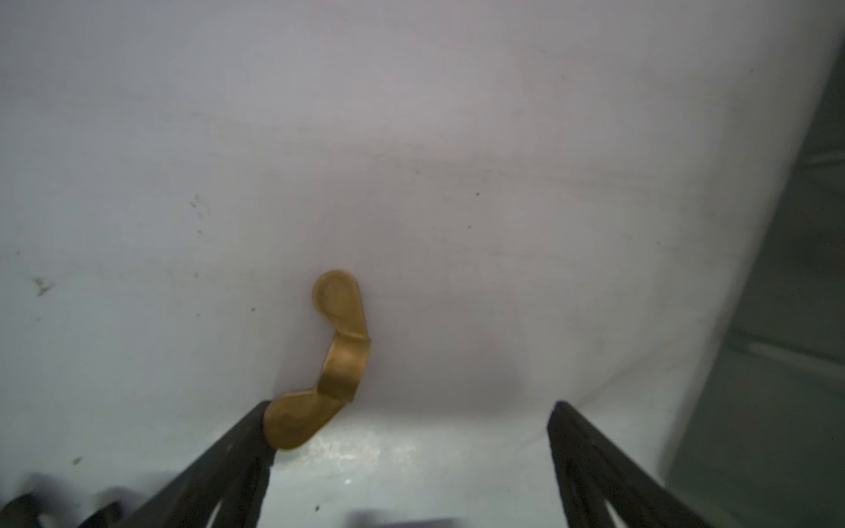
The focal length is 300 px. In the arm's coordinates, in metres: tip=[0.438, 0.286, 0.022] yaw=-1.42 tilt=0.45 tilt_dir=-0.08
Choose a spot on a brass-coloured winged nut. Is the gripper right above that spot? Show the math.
Brass-coloured winged nut: at (300, 411)
Where the gripper would land: (413, 409)
Gap right in the picture ≈ -0.034 m
Gap up in the picture ≈ 0.006 m
Picture right, in the arm's axes = (cos(yaw), sin(yaw)) = (cos(-1.42), sin(-1.42)) = (0.150, -0.989)
Picture up, in the arm's axes = (-sin(yaw), cos(yaw)) = (0.989, 0.150)
Move = gap right × picture right + gap up × picture up = -0.034 × (0.150, -0.989) + 0.006 × (0.989, 0.150) = (0.001, 0.035) m
Goal = tip + move = (0.438, 0.286) + (0.001, 0.035) = (0.439, 0.321) m
Distance to move = √(0.001² + 0.035²) = 0.035 m
Lined up (within 0.02 m)? 0.035 ≥ 0.02, so no
